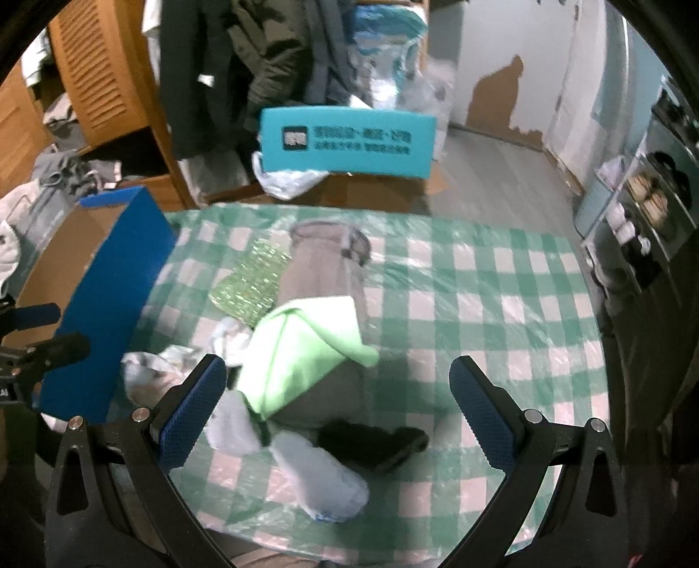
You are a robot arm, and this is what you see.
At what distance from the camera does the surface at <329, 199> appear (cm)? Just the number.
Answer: 59.1
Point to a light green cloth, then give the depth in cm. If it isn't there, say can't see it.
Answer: <302, 354>, 23.9 cm
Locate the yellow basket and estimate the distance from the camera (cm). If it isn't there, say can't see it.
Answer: can't see it
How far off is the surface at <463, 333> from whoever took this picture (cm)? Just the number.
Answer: 27.6
